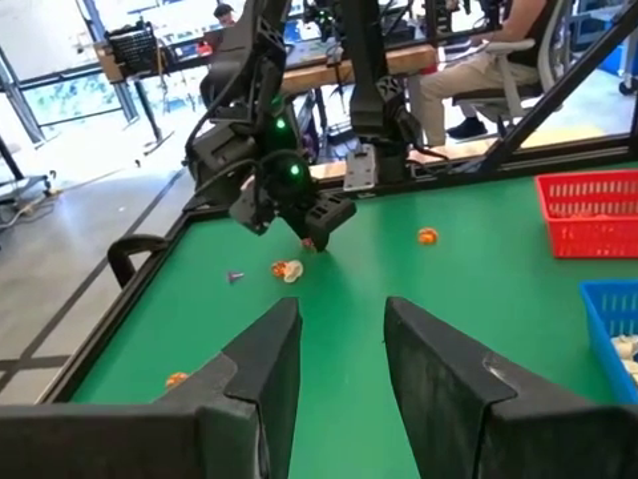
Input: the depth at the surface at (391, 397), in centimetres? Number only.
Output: 36.7
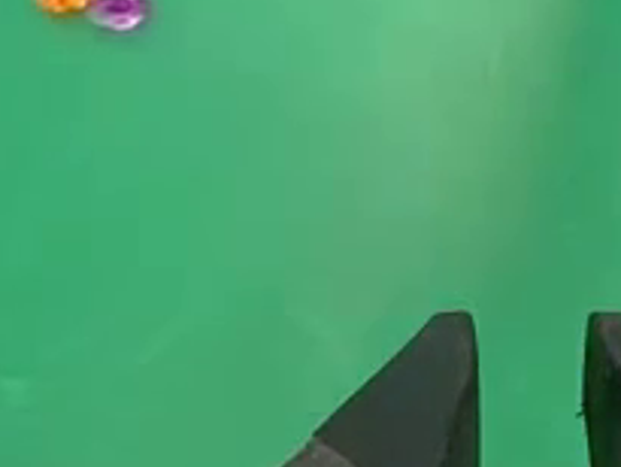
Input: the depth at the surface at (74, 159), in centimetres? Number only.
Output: 32.6
